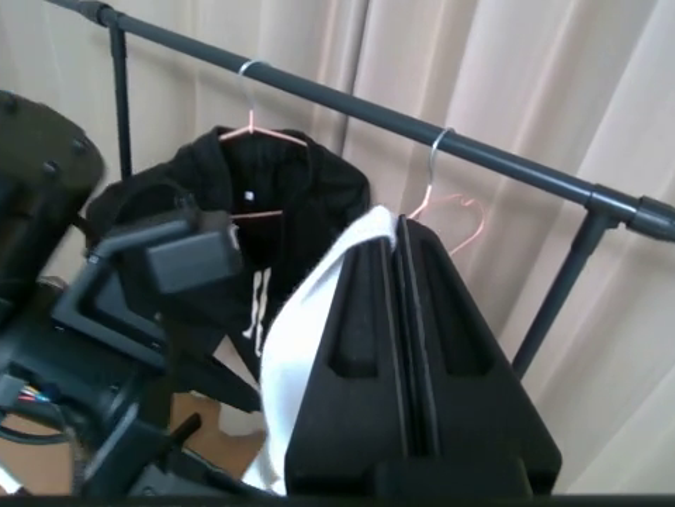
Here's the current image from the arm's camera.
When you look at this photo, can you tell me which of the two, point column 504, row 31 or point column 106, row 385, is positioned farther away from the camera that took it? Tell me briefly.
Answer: The farther one is point column 504, row 31.
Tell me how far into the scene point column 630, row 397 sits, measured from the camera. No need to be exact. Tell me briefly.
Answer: 0.72 m.
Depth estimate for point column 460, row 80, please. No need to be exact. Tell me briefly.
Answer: Looks like 0.65 m.
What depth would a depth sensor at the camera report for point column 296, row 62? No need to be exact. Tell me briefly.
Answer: I'd say 0.83 m.
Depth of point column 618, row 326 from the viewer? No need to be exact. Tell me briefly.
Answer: Maybe 0.71 m.
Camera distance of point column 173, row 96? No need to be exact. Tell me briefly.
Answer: Maybe 1.03 m.
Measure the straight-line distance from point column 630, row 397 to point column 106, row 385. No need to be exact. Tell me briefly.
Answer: 0.79 m or so.
